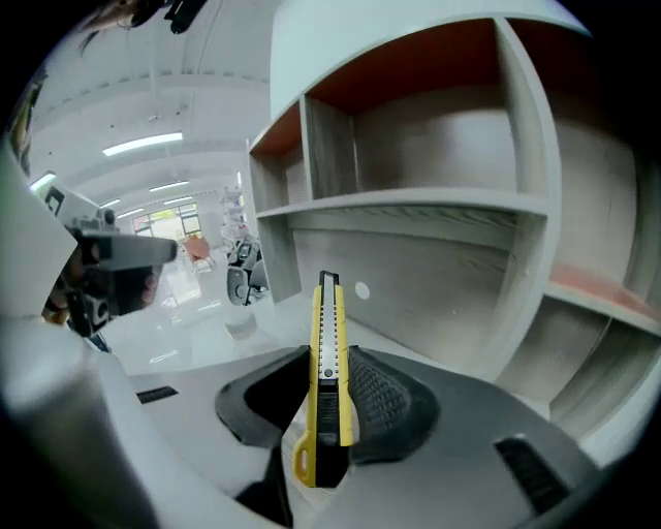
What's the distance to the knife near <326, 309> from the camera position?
12.4 centimeters
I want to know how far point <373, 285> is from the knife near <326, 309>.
28.5 centimeters
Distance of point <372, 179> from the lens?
29.5 centimeters
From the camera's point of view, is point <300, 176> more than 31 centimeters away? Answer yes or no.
yes
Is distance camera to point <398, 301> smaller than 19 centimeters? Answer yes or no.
no
